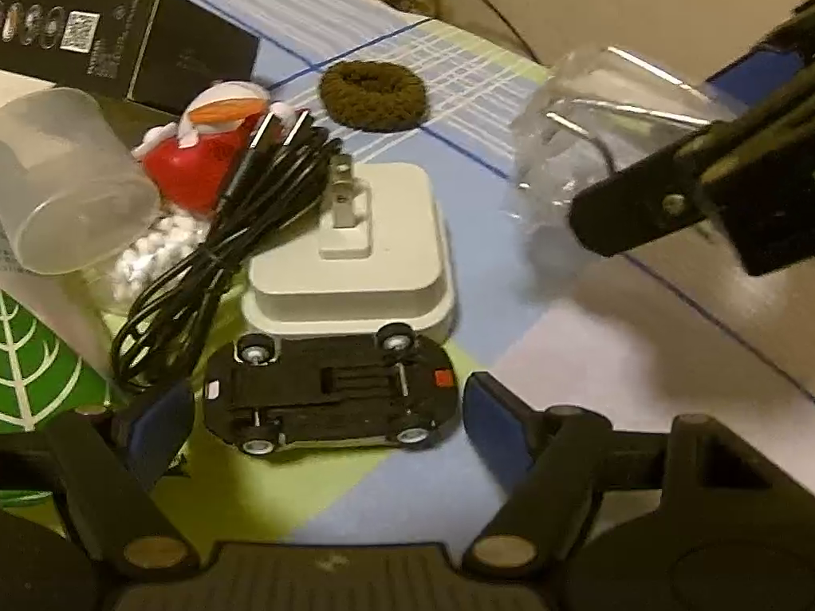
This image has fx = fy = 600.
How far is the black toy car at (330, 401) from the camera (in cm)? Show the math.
Actual size ~ 3.1 cm
Edge pixels: (327, 336), (333, 448)
Apparent size = sqrt((333 - 327)**2 + (448 - 336)**2) = 112 px
Distance from the camera = focal length * actual size / apparent size = 600 * 3.1 / 112 = 16.6 cm
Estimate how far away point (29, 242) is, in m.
0.17
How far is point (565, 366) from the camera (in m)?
0.17
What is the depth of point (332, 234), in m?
0.17
